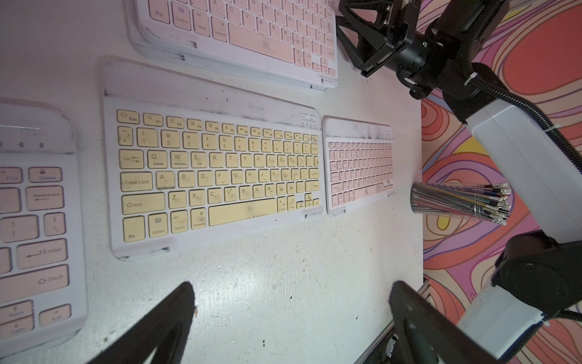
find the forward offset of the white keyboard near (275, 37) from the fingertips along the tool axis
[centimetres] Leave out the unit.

22.7

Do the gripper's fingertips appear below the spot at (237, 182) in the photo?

yes

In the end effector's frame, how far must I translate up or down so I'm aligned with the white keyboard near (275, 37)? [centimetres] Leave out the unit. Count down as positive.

-12.0

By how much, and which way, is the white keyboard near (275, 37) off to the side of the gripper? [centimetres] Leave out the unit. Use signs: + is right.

-1.9

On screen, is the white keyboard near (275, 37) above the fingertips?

yes

